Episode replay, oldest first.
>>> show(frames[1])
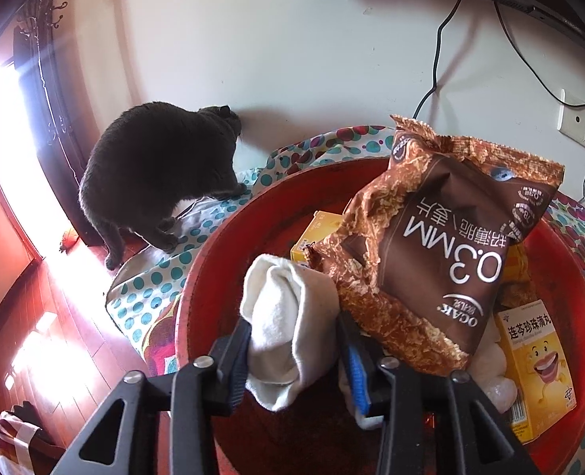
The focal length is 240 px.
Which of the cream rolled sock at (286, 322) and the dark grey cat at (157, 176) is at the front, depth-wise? the cream rolled sock
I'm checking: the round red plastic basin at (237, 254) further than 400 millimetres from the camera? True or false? false
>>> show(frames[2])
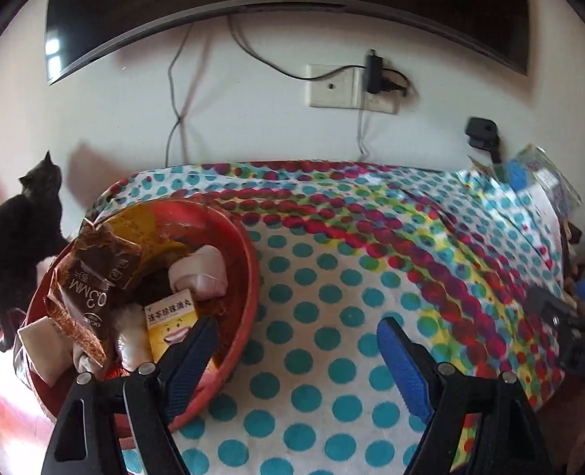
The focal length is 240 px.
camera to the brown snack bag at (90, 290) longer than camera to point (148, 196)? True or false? false
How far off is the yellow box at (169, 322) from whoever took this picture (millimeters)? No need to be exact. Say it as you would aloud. one hundred eighty-four millimetres
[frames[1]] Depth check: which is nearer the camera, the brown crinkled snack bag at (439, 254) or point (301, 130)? the brown crinkled snack bag at (439, 254)
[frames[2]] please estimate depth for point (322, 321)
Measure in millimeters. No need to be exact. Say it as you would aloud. two hundred twenty-three millimetres
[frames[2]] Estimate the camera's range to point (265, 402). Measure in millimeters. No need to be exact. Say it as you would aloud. one hundred sixty-four millimetres
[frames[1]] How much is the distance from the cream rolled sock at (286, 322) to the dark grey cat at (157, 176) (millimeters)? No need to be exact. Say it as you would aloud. four hundred seventeen millimetres
